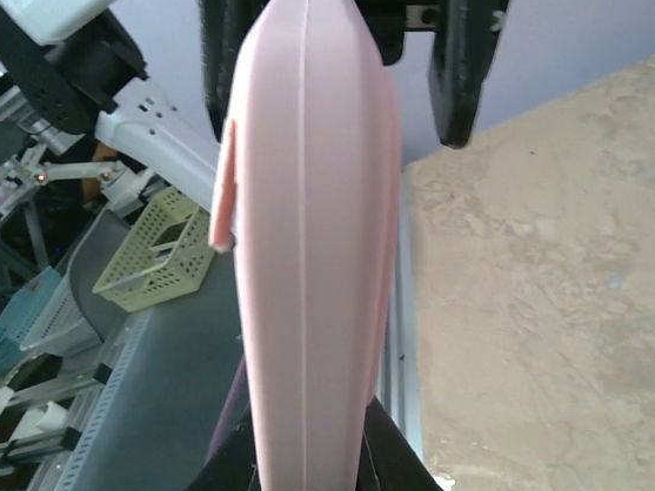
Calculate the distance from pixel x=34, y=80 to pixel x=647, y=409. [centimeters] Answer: Approx. 53.0cm.
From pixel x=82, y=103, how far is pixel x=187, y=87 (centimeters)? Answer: Approx. 35.5cm.
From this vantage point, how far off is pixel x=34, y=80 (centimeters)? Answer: Approx. 37.3cm.
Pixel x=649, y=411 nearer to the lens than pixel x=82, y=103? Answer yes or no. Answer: Yes.
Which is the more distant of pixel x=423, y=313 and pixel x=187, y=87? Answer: Pixel x=187, y=87.
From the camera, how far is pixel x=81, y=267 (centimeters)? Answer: Approx. 93.9cm.
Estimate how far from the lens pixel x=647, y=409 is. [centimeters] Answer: Approx. 32.1cm.
